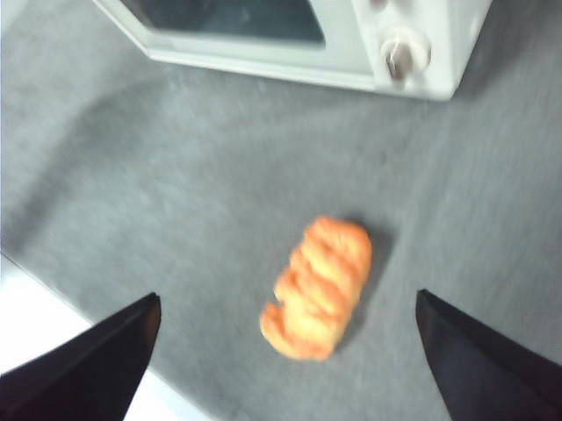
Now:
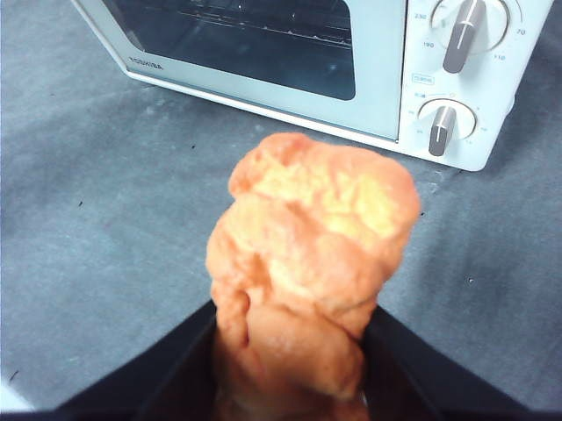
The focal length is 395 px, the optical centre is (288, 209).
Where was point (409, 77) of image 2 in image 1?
[361, 19]
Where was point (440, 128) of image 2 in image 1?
[394, 65]
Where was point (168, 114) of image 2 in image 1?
[187, 87]
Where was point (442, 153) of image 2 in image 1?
[403, 90]
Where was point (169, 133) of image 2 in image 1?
[188, 103]
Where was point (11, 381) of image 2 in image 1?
[82, 311]
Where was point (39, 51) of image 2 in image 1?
[84, 46]
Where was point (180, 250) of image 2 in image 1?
[201, 200]
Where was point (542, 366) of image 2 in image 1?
[508, 271]
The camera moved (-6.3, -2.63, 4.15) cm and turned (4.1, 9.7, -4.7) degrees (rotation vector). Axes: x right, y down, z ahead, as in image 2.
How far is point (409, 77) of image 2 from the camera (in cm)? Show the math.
In image 1: (361, 19)
Lens distortion: small
Without the rotation = (361, 19) rotated by (-4.1, -9.7, 4.7) degrees = (306, 60)
Disparity in x = 306 - 409 = -103 px
Pixels from centre = 306 - 288 = 18 px
Depth = (focal length * move right - pixels from centre * move ahead) / disparity = (395 * (-6.3) - 18 * 4.15) / (-103) = (-2488.5 - 74.7) / (-103) = -2563.2 / (-103) = 24.9 cm
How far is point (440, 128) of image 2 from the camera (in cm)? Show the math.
In image 1: (394, 65)
Lens distortion: small
Without the rotation = (394, 65) rotated by (-4.1, -9.7, 4.7) degrees = (333, 106)
Disparity in x = 333 - 440 = -107 px
Pixels from centre = 333 - 288 = 45 px
Depth = (focal length * move right - pixels from centre * move ahead) / disparity = (395 * (-6.3) - 45 * 4.15) / (-107) = (-2488.5 - 186.75) / (-107) = -2675.25 / (-107) = 25.0 cm
